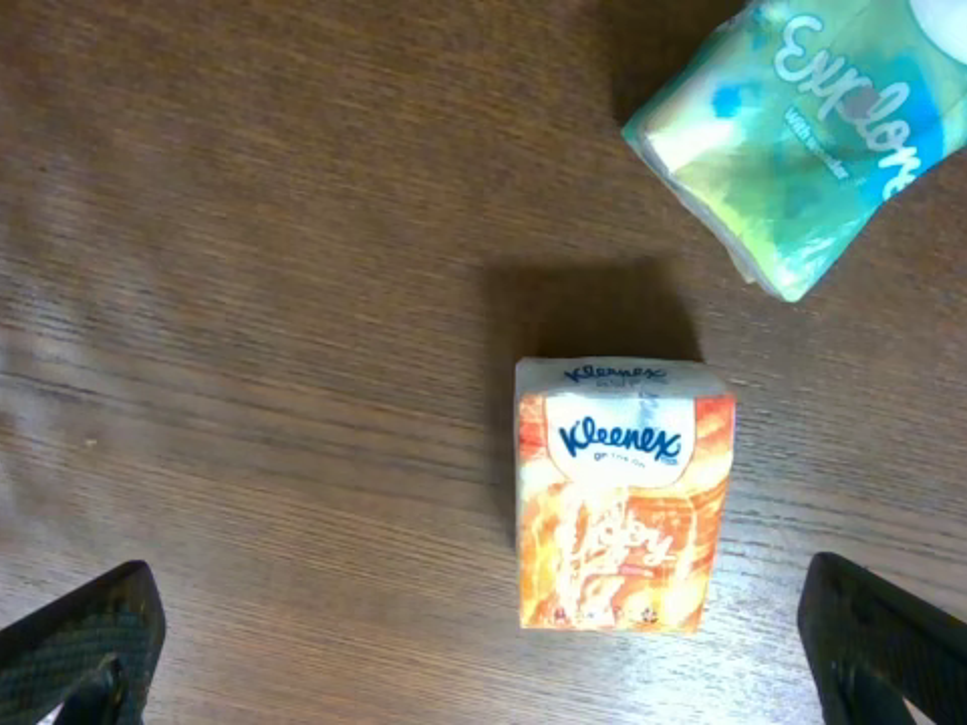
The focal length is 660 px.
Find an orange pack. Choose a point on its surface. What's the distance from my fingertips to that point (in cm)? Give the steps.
Where the fingertips would meet: at (480, 594), depth ≈ 9.5 cm
Orange pack: at (625, 419), depth ≈ 15.4 cm
Ahead = object depth - fingertip depth = 15.4 - 9.5 = 5.9 cm
Right of the fingertips ≈ 3.4 cm
Down from the fingertips ≈ -2.0 cm
Distance = sqrt(ahead^2 + right^2 + down^2) = sqrt(5.9^2 + 3.4^2 + (-2.0)^2) = 7.1 cm
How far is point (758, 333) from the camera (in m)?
0.18
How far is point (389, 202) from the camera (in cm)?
16.6
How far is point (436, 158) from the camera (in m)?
0.16
